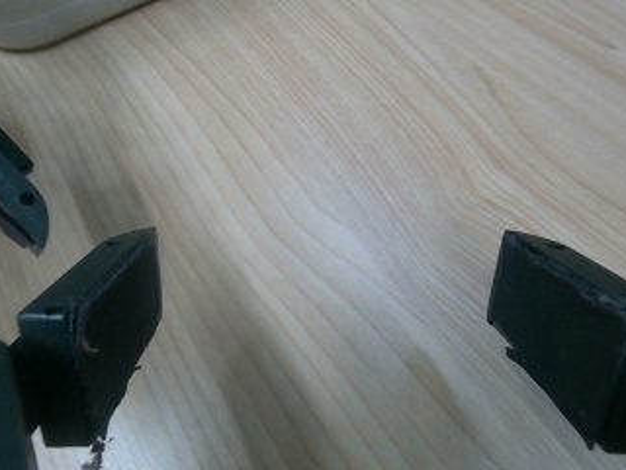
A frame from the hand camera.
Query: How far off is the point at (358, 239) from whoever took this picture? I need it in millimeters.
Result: 146 mm.
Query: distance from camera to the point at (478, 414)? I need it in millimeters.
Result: 119 mm.
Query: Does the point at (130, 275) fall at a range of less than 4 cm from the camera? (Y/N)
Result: N.
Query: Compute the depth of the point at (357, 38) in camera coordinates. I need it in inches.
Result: 7.9 in.
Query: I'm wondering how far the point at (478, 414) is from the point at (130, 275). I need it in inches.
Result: 3.9 in.
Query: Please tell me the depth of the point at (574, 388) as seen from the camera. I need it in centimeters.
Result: 7.4 cm.
